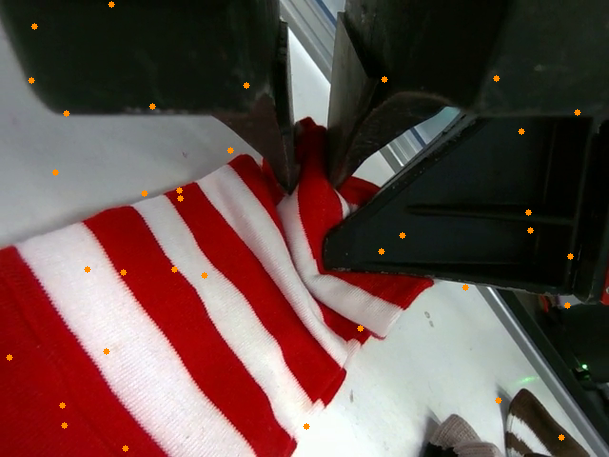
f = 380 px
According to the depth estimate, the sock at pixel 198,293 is 0.105 m from the camera.
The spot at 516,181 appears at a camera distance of 0.124 m.
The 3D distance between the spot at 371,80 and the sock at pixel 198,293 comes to 0.073 m.
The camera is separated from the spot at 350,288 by 0.132 m.
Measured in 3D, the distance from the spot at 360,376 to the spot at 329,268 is 0.045 m.
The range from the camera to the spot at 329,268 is 0.136 m.
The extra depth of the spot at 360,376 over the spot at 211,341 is 0.042 m.
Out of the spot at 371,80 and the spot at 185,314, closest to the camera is the spot at 371,80.
